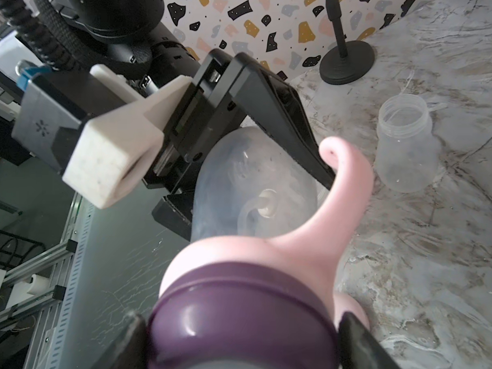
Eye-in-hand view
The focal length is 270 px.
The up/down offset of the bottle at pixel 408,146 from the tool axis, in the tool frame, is 0.03m down.
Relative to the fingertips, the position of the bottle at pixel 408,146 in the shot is higher.
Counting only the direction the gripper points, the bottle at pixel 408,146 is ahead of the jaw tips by 0.25m.
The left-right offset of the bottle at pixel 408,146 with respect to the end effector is 0.20m to the right.
